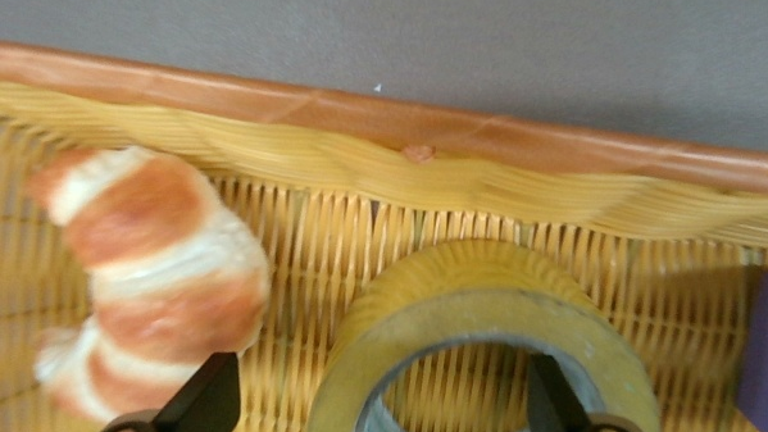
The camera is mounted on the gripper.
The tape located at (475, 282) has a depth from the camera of 15.2 centimetres.
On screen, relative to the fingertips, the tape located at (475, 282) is higher.
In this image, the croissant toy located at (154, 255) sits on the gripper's left.
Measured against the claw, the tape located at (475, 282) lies right.
